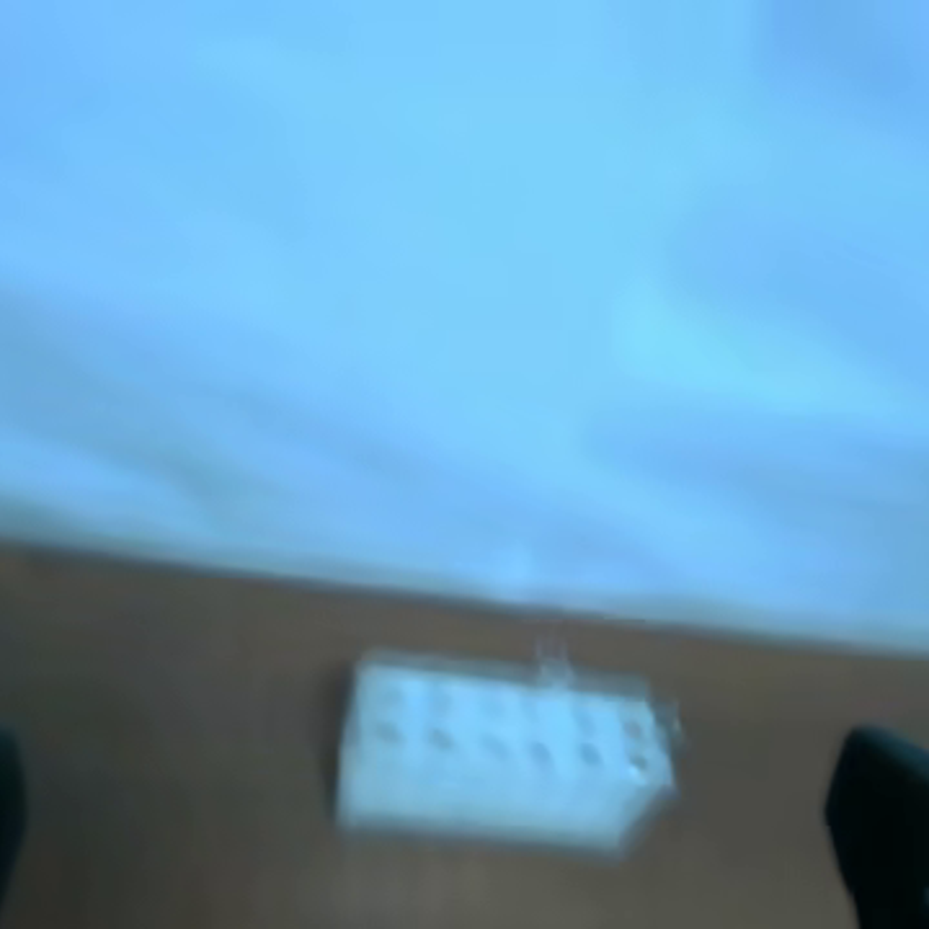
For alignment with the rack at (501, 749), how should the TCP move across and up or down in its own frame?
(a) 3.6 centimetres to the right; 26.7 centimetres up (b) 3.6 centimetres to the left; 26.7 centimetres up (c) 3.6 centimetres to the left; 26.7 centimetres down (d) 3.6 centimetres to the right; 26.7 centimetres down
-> (d) 3.6 centimetres to the right; 26.7 centimetres down
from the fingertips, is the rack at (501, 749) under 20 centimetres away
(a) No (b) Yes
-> (a) No
